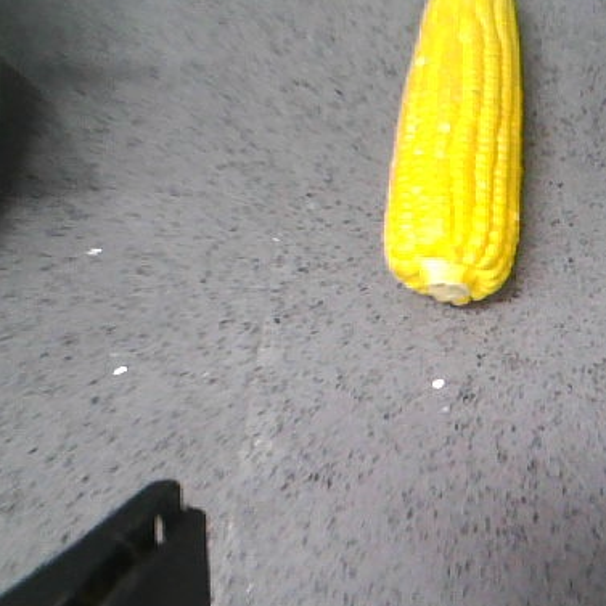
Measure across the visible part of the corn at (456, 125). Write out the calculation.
Physical size ≈ 5.0 cm
Edges: (399, 120), (523, 132)
Apparent size = sqrt((523 - 399)^2 + (132 - 120)^2) = 125 px
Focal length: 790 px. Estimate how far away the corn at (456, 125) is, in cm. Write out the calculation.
Distance from the camera = focal length * physical size / apparent size = 790 * 5.0 / 125 = 31.6 cm
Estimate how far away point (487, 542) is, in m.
0.279
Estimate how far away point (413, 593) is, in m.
0.274
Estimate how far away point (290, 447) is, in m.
0.301
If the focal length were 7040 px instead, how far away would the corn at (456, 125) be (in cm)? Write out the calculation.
Distance from the camera = focal length * physical size / apparent size = 7040 * 5.0 / 125 = 281.6 cm
